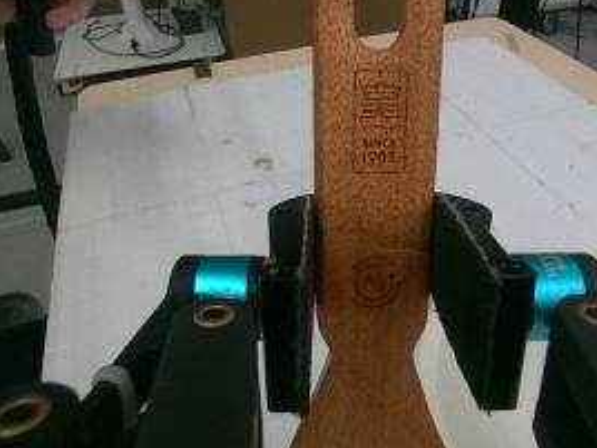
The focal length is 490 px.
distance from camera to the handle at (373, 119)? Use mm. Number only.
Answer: 91
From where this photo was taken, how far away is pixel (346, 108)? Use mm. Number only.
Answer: 91
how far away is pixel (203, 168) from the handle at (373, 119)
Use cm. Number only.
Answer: 35.4
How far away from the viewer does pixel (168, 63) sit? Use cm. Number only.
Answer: 193.4
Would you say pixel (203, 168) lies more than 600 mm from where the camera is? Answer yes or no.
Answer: no
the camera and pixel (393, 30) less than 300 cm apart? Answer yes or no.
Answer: yes
